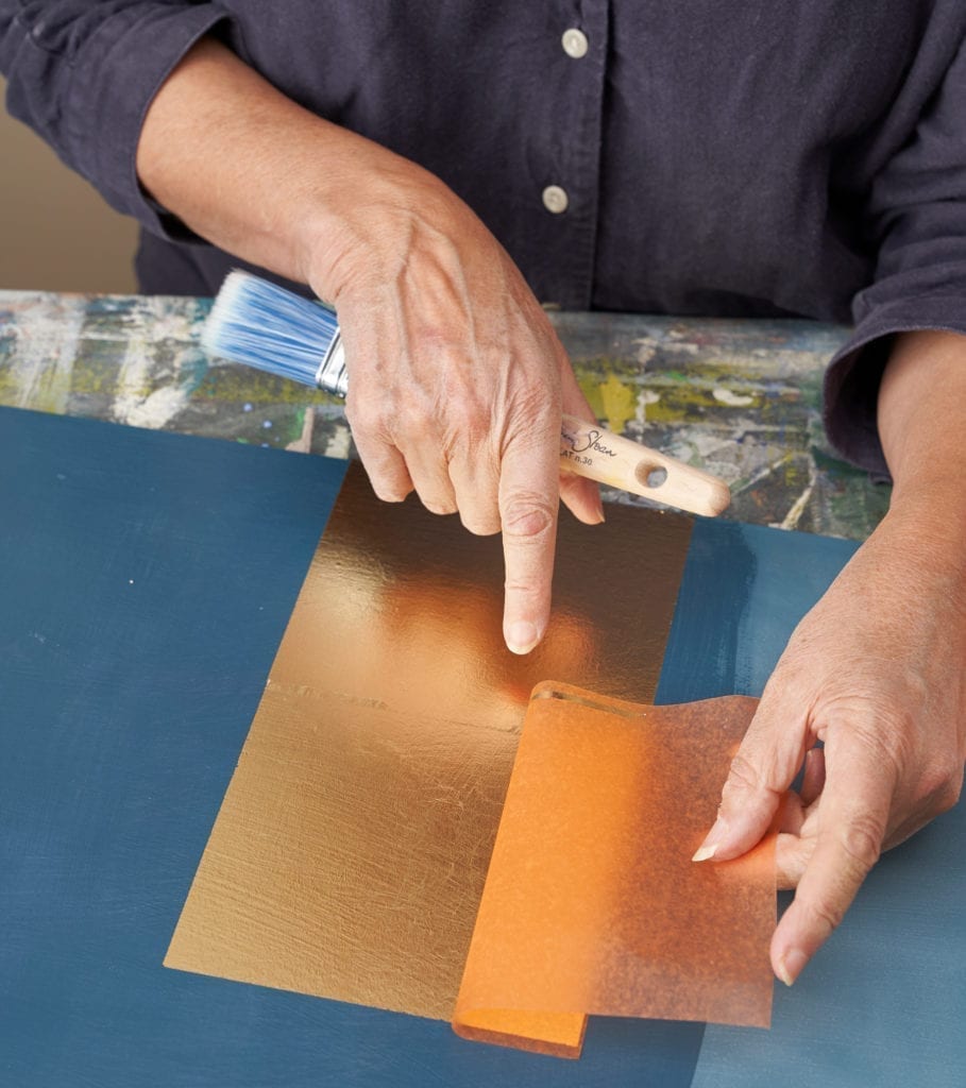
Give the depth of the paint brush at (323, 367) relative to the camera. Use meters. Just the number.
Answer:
0.665
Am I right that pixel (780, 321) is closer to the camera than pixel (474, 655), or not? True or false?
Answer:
False.
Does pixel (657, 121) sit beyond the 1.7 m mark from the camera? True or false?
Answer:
False.
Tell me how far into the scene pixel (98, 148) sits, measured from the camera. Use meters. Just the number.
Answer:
0.720
